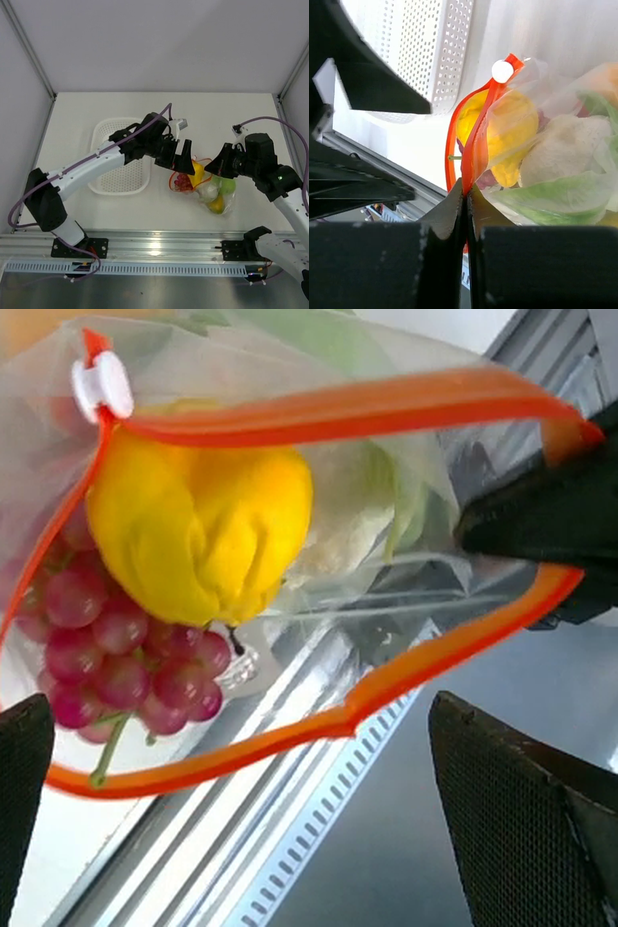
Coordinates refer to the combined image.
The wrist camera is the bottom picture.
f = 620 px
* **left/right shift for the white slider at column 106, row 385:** 3 cm left
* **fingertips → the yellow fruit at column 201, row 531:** 4 cm
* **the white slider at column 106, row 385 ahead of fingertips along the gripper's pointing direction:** 5 cm
